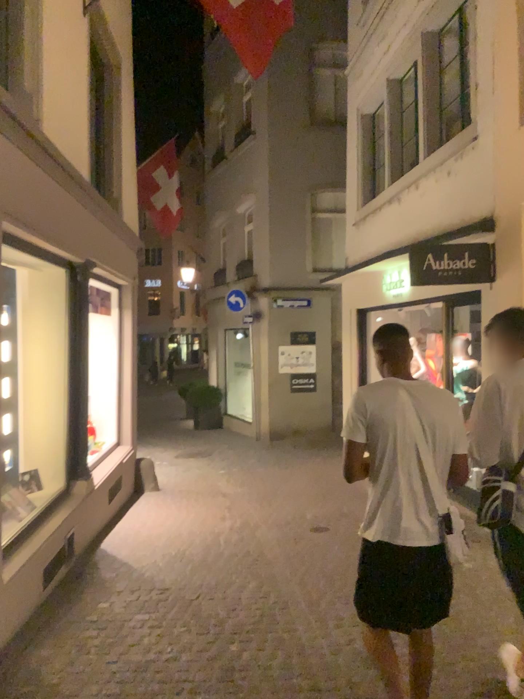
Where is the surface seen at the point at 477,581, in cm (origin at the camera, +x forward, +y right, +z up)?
(416, 154, -170)

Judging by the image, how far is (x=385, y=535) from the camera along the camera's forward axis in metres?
2.33

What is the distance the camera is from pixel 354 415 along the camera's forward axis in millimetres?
2359

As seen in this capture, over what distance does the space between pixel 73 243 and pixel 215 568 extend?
111 inches

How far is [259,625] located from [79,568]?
163 centimetres

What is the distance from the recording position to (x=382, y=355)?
2506mm

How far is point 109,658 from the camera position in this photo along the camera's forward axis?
10.5 ft

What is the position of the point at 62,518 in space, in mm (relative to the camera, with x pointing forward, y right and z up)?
(4605, -1560, -1392)

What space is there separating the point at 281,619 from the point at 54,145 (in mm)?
3694

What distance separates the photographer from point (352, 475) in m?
2.35

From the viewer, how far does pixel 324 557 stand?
490 centimetres

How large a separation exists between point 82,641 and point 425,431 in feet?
7.92

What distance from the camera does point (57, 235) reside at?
4.28 m

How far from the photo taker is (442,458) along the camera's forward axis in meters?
2.34

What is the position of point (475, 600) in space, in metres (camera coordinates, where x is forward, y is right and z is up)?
(3.86, 1.41, -1.71)

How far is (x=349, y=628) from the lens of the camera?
3.65 m
